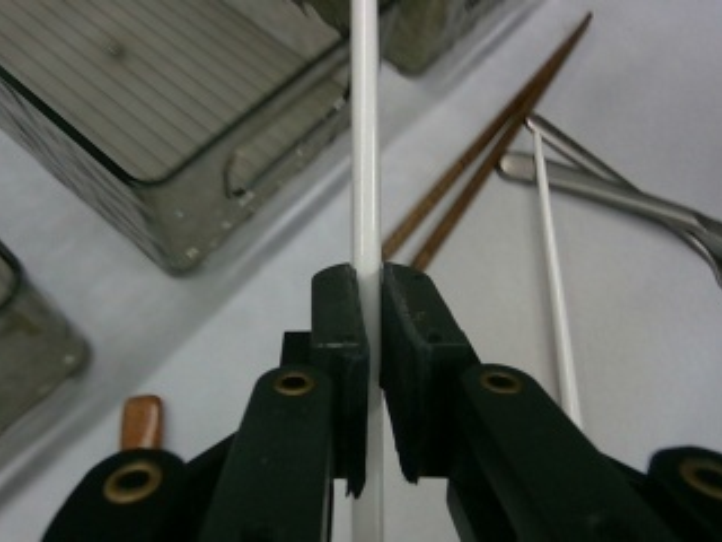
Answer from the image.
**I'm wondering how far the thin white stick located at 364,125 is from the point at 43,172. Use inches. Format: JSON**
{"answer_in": 8.3}

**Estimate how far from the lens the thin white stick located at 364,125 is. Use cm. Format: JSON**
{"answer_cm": 9.4}

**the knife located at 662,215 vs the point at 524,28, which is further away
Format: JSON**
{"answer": "point at 524,28"}

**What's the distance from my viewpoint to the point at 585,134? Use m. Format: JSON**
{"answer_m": 0.307}

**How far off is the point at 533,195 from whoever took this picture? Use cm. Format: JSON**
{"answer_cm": 28.0}

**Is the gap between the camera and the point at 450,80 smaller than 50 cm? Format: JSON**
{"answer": true}

